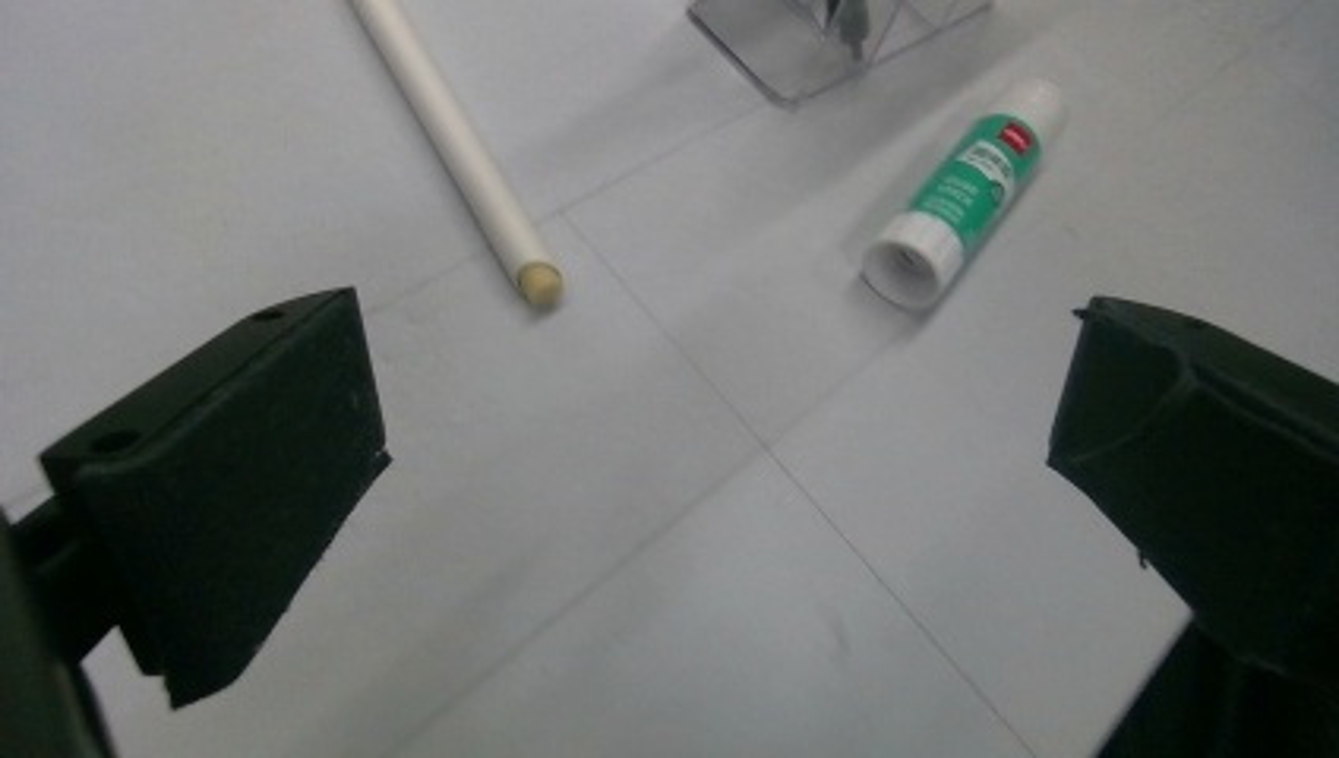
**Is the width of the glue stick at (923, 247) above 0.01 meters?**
Yes.

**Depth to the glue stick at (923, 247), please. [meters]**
0.190

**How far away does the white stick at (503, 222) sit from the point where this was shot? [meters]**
0.187

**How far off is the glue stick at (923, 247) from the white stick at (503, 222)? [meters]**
0.116

